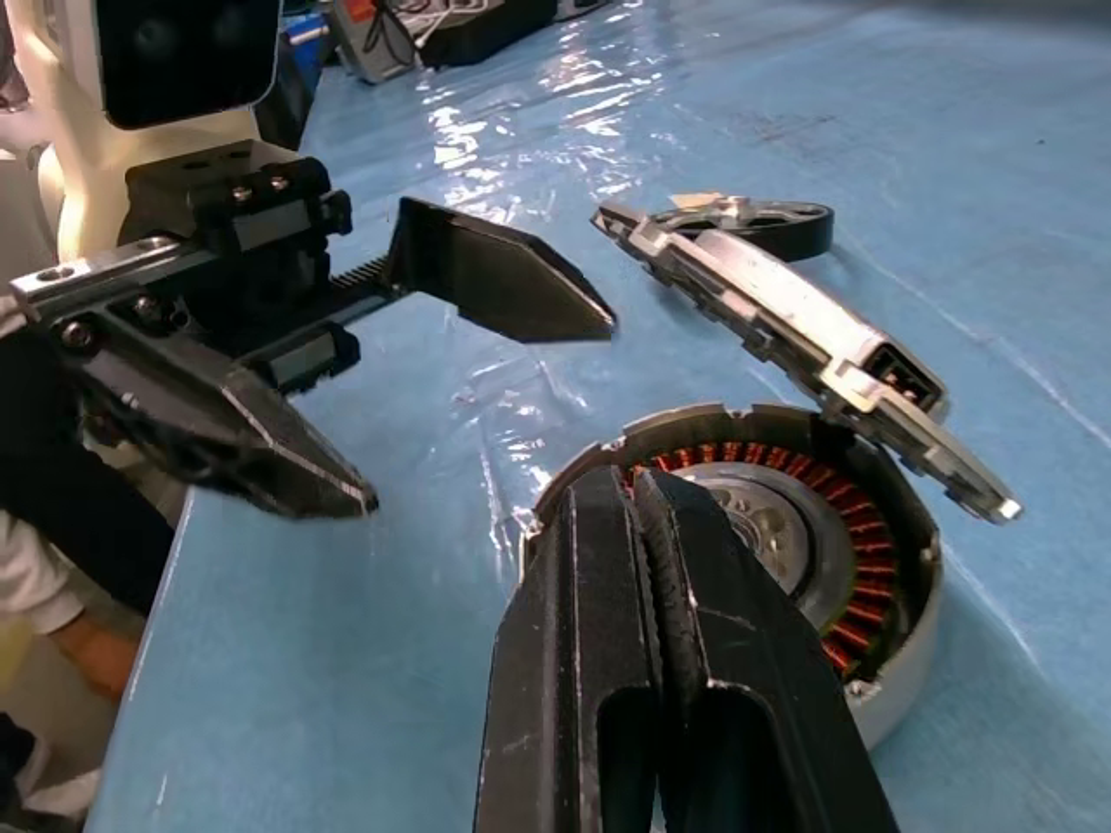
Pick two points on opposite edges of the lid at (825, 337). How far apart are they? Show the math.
True size: about 1.6 cm
Edge pixels: (794, 381), (846, 309)
Size in the image = sqrt((846 - 794)^2 + (381 - 309)^2) = 89 px
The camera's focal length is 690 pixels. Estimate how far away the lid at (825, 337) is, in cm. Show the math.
Distance = focal length * true size / size in the image = 690 * 1.6 / 89 = 12.4 cm
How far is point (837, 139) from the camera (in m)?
0.412
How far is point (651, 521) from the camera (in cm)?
8.0
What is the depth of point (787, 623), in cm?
6.7
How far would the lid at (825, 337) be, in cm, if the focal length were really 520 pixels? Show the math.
Distance = focal length * true size / size in the image = 520 * 1.6 / 89 = 9.3 cm
